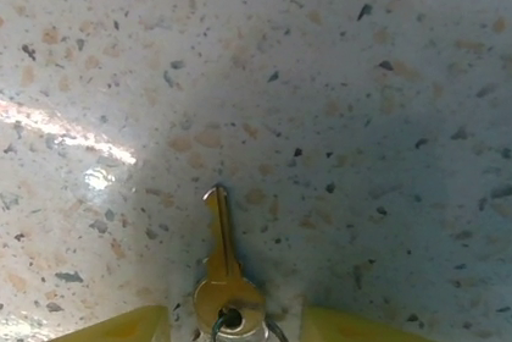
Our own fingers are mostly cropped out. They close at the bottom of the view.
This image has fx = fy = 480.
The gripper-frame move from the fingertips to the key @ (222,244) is 0.3 cm left, 1.8 cm up and 0.3 cm forward.
